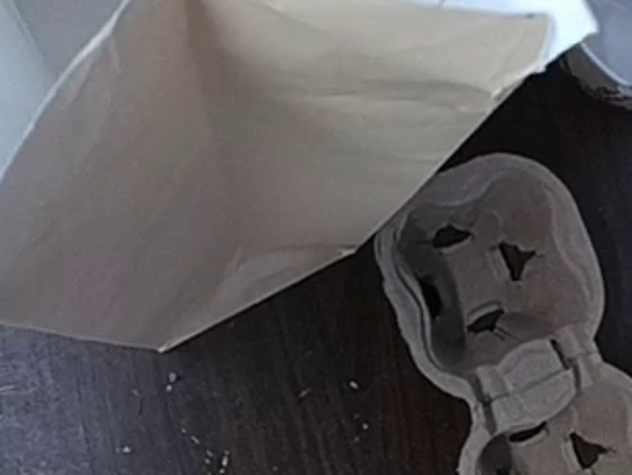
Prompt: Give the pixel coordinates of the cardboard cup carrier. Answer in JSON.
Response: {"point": [519, 362]}

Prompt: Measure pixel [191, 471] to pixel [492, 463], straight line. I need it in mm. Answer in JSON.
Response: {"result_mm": 150}

